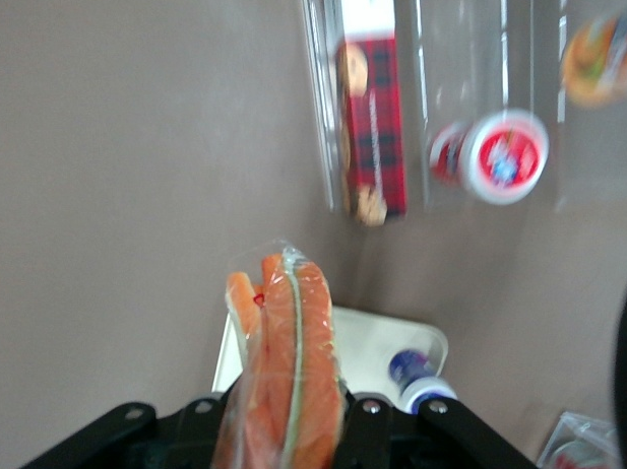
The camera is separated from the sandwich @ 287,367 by 0.120 metres.
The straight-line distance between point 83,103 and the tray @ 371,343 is 0.407 metres.
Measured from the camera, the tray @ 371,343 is 0.468 metres away.
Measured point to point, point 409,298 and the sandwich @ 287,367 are 0.363 metres apart.
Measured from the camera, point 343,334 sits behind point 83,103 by 0.068 metres.
